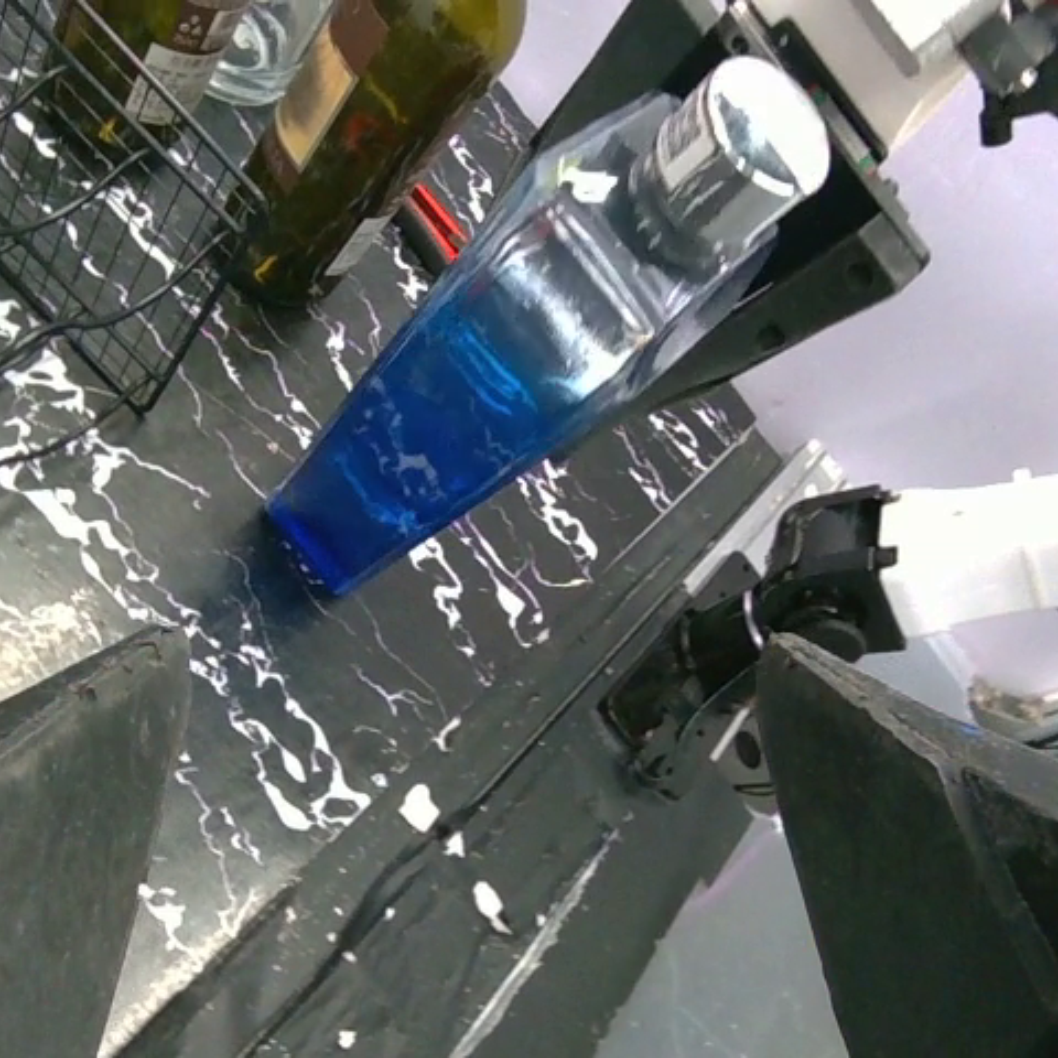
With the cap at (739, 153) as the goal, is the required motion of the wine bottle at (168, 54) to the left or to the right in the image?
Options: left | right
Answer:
right
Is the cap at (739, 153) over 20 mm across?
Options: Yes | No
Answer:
Yes
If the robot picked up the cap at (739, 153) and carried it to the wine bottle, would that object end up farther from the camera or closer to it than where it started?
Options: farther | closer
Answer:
farther
